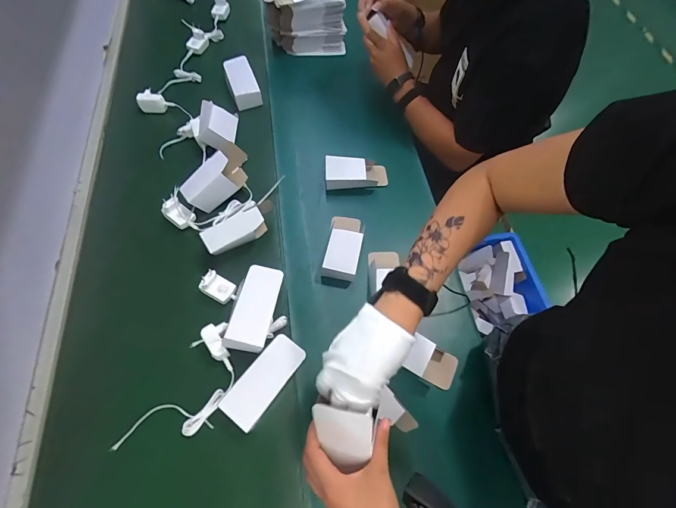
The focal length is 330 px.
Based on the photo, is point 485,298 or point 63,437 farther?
point 485,298

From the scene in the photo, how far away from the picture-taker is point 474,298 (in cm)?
111.4

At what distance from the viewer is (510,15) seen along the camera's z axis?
622 mm

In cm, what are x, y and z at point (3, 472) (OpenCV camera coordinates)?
(-49.3, 32.2, 50.9)

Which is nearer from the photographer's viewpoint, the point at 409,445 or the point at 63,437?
the point at 409,445

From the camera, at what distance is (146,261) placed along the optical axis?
2.384 ft

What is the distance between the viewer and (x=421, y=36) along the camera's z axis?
0.871 m

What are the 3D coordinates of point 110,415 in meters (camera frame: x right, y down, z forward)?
(-0.440, 0.312, 0.662)

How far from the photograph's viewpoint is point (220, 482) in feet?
2.153

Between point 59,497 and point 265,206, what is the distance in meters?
0.591

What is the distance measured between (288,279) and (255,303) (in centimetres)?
7.5

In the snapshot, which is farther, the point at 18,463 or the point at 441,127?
the point at 441,127

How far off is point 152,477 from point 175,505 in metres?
0.066

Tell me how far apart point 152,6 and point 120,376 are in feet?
3.559

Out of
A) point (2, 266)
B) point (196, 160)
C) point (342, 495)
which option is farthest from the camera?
point (196, 160)

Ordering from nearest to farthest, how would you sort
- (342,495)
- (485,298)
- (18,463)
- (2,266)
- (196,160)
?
(342,495) < (18,463) < (2,266) < (196,160) < (485,298)

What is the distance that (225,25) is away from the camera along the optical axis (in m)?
1.033

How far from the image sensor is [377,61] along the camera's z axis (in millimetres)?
764

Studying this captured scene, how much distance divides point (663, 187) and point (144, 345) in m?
0.851

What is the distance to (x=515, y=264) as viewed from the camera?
1.105 meters

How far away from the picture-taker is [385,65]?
765mm

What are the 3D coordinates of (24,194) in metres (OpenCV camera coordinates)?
(-0.616, -0.117, 0.670)

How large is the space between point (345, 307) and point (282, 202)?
269 millimetres
